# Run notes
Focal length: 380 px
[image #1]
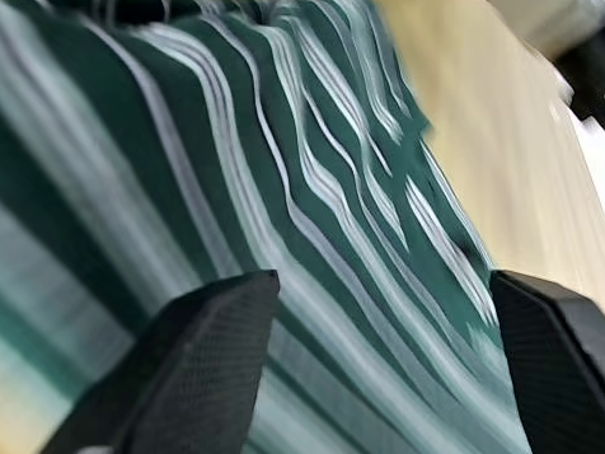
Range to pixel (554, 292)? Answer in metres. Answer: 0.070
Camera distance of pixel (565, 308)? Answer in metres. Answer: 0.063
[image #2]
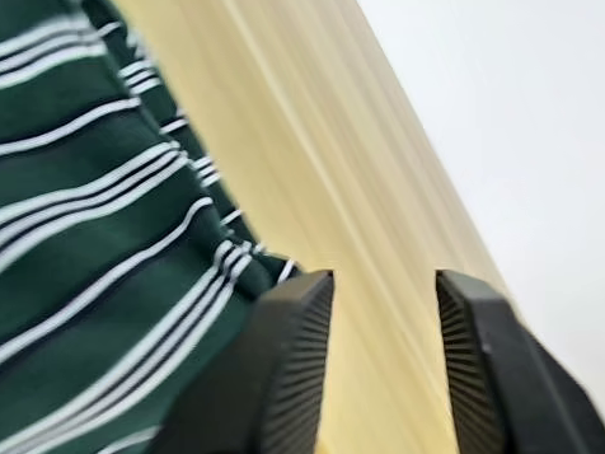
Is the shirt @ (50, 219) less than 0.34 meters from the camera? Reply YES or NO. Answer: YES
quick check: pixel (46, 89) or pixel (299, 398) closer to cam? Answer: pixel (299, 398)
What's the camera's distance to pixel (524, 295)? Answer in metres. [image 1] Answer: 0.074
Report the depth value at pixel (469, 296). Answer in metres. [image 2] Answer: 0.074
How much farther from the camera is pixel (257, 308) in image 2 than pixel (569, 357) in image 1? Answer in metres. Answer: 0.021
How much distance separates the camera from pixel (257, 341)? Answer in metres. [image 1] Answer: 0.092
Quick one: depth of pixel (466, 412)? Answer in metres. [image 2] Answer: 0.065
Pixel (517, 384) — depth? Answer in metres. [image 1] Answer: 0.078
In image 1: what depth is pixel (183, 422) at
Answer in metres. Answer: 0.062
